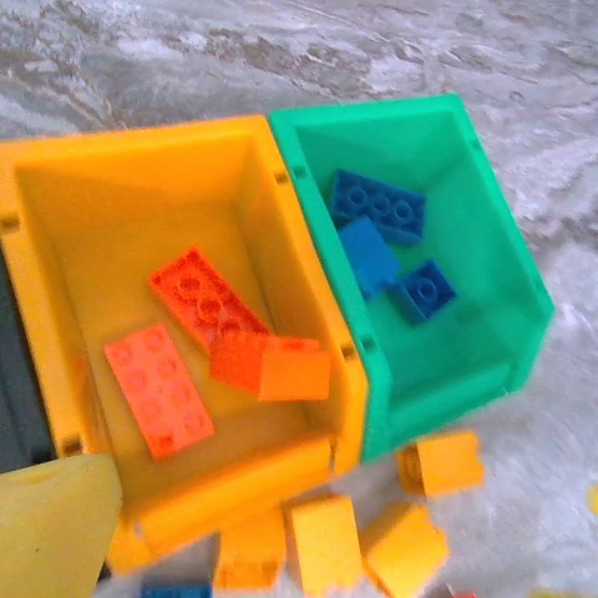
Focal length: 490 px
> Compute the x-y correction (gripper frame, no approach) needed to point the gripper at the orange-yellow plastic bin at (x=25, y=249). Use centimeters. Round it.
13 cm left / 1 cm up
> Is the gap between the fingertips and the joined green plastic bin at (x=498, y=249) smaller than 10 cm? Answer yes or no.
No
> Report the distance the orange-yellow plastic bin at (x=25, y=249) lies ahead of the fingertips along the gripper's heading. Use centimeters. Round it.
~10 cm
